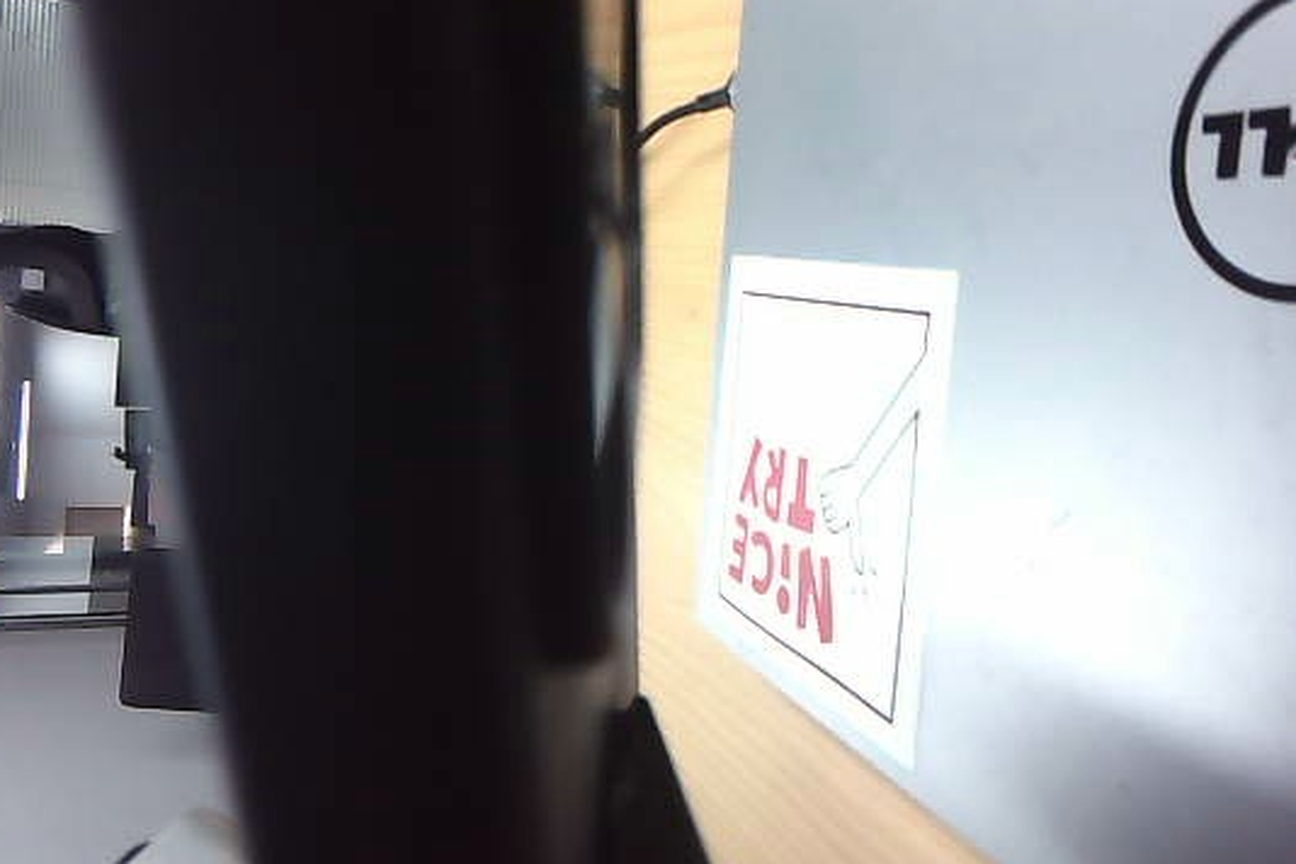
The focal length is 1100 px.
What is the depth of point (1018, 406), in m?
0.179
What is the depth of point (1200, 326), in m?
0.147
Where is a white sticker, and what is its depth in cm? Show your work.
Position in the image: (836, 360)
Endpoints: (803, 704), (844, 265)
Size in pixels = sqrt((844 - 803)^2 + (704 - 265)^2) = 441 px
True size ≈ 9.4 cm
Distance = focal length * true size / size in pixels = 1100 * 9.4 / 441 = 23.4 cm
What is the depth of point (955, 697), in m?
0.191
